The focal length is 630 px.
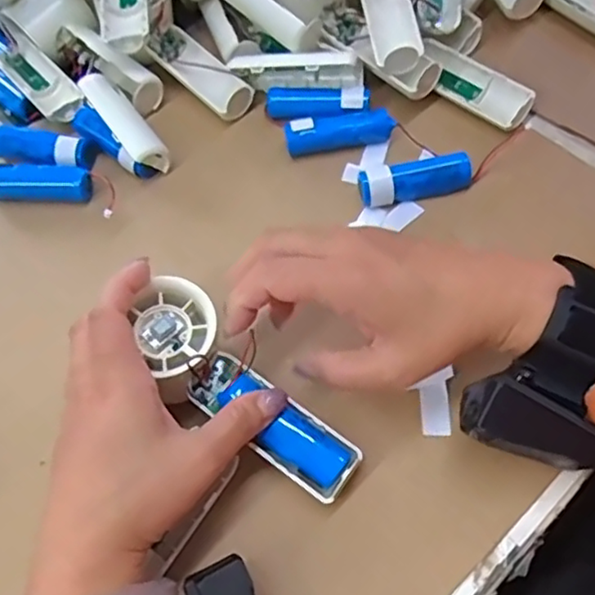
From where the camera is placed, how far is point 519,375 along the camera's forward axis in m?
0.305

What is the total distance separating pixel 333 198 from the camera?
0.424 m

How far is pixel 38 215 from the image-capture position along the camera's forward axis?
43.2 centimetres

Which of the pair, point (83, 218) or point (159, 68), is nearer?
point (83, 218)

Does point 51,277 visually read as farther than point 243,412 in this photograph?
Yes

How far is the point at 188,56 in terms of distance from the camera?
0.482 metres

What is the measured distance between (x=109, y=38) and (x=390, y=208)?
0.730 ft

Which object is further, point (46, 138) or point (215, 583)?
point (46, 138)

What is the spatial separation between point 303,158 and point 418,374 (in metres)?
0.202

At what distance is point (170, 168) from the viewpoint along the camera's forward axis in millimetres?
444

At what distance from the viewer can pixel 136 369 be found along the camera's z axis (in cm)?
30.2

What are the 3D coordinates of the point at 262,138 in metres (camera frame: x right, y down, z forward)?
(-0.025, -0.114, 0.452)

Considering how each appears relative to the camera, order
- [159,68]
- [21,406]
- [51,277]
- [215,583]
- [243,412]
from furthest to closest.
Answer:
[159,68] > [51,277] > [21,406] > [243,412] > [215,583]

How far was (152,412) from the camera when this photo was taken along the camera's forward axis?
28.9 centimetres

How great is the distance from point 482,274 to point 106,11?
325 millimetres

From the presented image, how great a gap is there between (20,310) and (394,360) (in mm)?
248

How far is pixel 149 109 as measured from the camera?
469 millimetres

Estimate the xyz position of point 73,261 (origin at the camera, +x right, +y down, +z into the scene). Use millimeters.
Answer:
(-148, -24, 415)

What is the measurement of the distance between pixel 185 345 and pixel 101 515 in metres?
0.101

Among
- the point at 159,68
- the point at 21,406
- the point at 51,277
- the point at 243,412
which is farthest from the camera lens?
the point at 159,68

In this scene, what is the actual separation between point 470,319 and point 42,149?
32.1 centimetres

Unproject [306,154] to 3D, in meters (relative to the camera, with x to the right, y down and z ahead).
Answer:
(0.007, -0.099, 0.437)

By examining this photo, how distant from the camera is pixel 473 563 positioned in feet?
1.033
